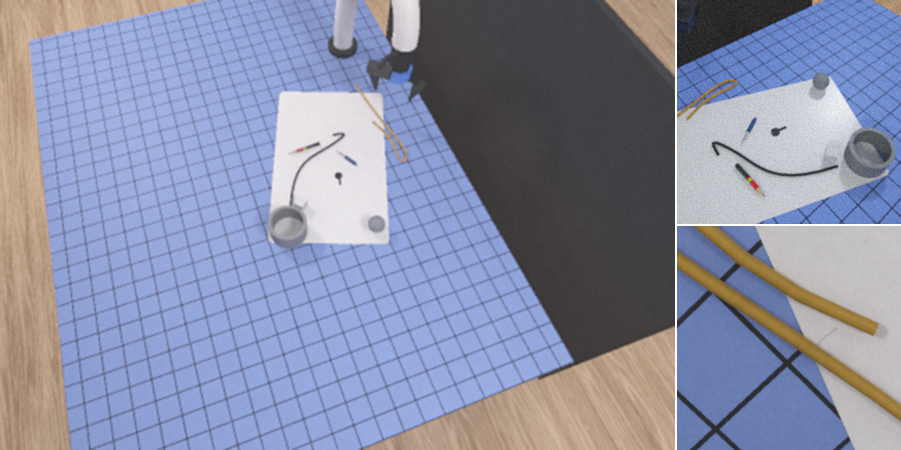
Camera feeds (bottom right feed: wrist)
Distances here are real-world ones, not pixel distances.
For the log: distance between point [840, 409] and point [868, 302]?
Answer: ~5.1 cm
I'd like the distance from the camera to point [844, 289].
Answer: ~24.6 cm
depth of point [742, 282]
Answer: ~24.9 cm
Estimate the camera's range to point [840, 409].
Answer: ~25.9 cm
